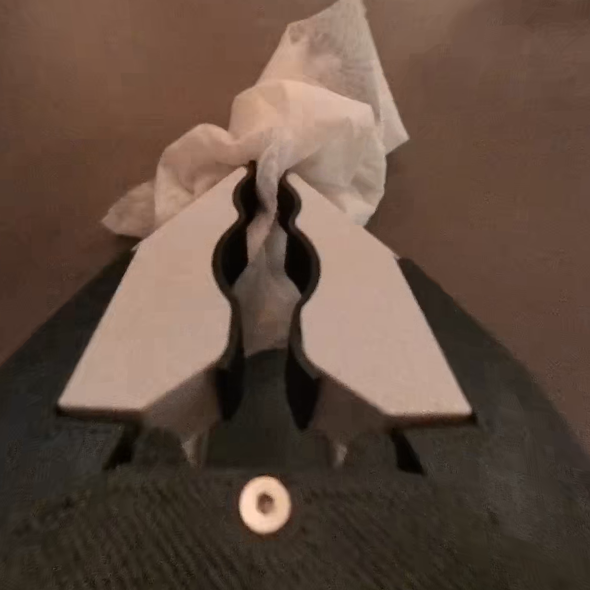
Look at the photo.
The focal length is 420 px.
Where along the depth axis is the point at column 197, row 455, counting from the camera?
=> 14.7 centimeters
Camera-to-point at column 363, row 84 range?
=> 14.2 centimeters
In this picture, how far from the camera is the point at column 375, row 108?
=> 14.4 centimeters
Am I right that the point at column 445, row 402 is closer to the camera than the point at column 148, row 105, or not? Write 1 for yes and 0 for no.
=> 1
How far does the point at column 197, row 455 sit from the point at column 148, row 105?
=> 12.2 centimeters
Is the distance from the camera to the point at column 138, row 406 greater than the distance to the point at column 513, row 122? Write 1 for yes and 0 for no.
=> 0
